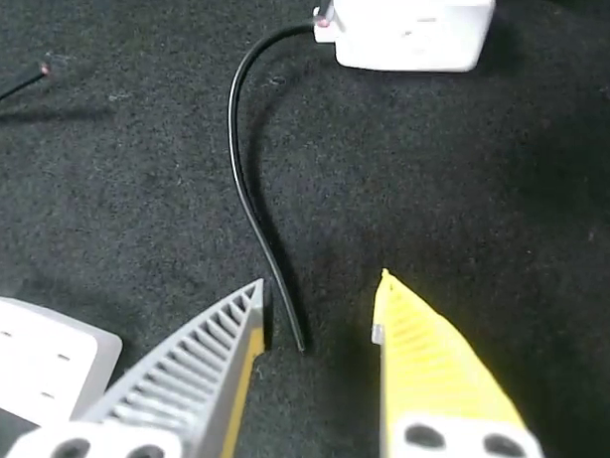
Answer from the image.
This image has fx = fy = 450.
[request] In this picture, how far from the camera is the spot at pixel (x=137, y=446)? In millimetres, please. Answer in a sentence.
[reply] The distance from the camera to the spot at pixel (x=137, y=446) is 70 millimeters.
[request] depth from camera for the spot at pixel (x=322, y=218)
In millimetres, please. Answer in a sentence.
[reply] The range from the camera to the spot at pixel (x=322, y=218) is 163 millimeters.
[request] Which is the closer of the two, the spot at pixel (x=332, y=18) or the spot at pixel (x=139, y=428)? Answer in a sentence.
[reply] The spot at pixel (x=332, y=18) and the spot at pixel (x=139, y=428) differ in depth, and the closer of them is the spot at pixel (x=139, y=428).
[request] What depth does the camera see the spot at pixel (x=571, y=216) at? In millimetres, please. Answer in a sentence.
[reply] In camera coordinates, the spot at pixel (x=571, y=216) has a depth of 154 millimeters.
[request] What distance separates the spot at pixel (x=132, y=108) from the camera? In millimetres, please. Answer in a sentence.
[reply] The camera depth at the spot at pixel (x=132, y=108) is 182 millimeters.
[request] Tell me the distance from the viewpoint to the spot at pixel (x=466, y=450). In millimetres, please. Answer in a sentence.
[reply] The spot at pixel (x=466, y=450) sits 72 millimeters from the camera.
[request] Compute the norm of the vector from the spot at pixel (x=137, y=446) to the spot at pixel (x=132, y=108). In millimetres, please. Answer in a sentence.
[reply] The spot at pixel (x=137, y=446) and the spot at pixel (x=132, y=108) sit about 146 millimeters from each other.
